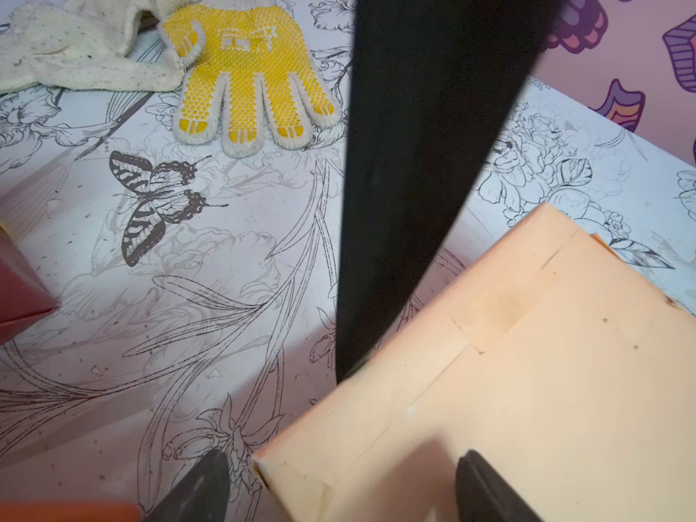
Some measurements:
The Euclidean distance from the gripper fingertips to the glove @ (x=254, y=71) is 290 millimetres.
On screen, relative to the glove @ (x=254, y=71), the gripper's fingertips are lower.
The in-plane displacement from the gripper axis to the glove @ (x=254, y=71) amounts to 74 millimetres left and 114 millimetres up.
